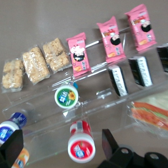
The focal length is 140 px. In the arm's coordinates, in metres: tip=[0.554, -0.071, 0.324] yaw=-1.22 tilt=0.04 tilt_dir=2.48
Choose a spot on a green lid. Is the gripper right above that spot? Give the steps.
Green lid: pixel (66, 97)
Where the gripper would land: (70, 96)
Gap right in the image ≈ -0.010 m
Gap up in the image ≈ -0.001 m
Image right, in the arm's axes = (cos(yaw), sin(yaw)) = (cos(-1.22), sin(-1.22)) = (0.344, -0.939)
Image up, in the arm's axes = (-sin(yaw), cos(yaw)) = (0.939, 0.344)
Move = gap right * image right + gap up * image up = -0.010 * (0.344, -0.939) + (-0.001) * (0.939, 0.344) = (-0.004, 0.009) m
Goal = tip + move = (0.554, -0.071) + (-0.004, 0.009) = (0.550, -0.062) m
Length of the move = sqrt((-0.004)^2 + 0.009^2) = 0.010 m
Lined up (within 0.02 m)? 0.010 < 0.02, so yes
